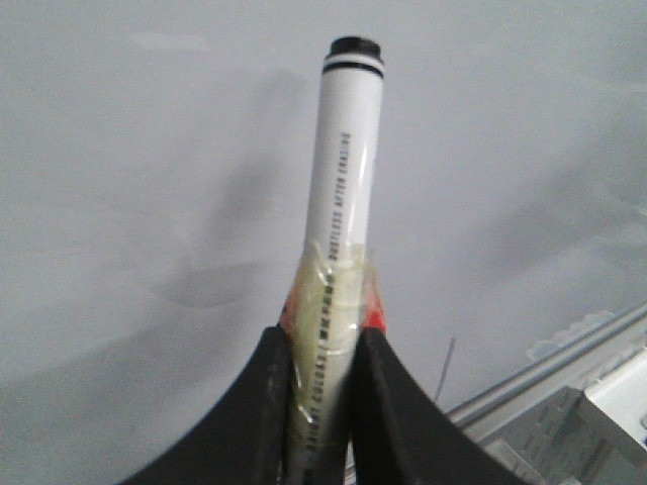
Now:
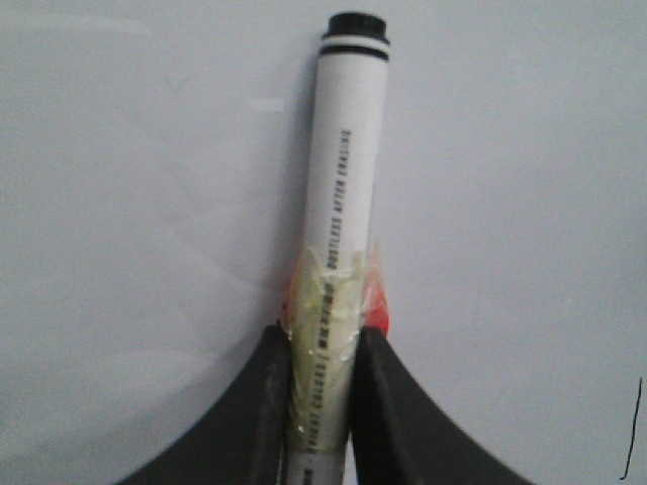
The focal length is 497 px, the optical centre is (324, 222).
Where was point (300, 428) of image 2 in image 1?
moved
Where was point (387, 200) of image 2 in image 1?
[297, 231]
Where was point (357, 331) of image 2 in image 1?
moved
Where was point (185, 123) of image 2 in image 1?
[144, 189]
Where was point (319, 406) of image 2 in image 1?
moved
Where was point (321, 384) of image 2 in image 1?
moved
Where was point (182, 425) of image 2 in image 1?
[122, 405]
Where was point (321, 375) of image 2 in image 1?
moved
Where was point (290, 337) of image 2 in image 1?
on the gripper
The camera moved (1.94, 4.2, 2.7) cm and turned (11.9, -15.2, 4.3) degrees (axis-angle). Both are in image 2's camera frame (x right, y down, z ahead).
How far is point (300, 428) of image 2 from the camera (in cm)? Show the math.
Same point in image 1: it moved, so can't triangulate
Depth by eye ≈ 10.2 cm
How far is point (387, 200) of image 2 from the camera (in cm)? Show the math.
Same point in image 1: (297, 231)
Lens distortion: small
Without the rotation = (297, 231) rotated by (-11.9, 15.2, -4.3) degrees = (437, 335)
Shift in y = 335 - 200 = 135 px
Pixels from centre = 335 - 222 = 113 px
Depth = (focal length * move down - pixels from centre * move ahead) / shift = (497 * 4.2 - 113 * 2.7) / 135 = (2087.4 - 305.1) / 135 = 1782.3 / 135 = 13.2 cm
